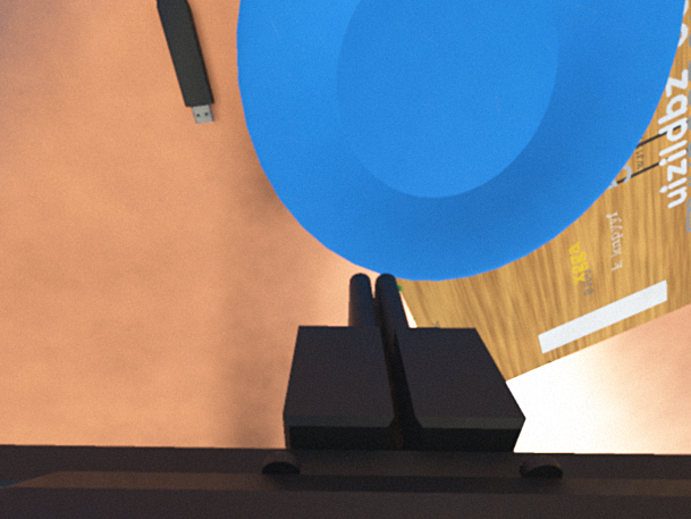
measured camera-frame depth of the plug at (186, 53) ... 13.6 centimetres.
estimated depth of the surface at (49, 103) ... 14.1 centimetres.
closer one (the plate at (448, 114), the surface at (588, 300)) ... The plate at (448, 114).
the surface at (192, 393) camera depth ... 21.4 centimetres.
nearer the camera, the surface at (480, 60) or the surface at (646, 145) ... The surface at (480, 60).
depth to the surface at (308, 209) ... 15.3 centimetres.
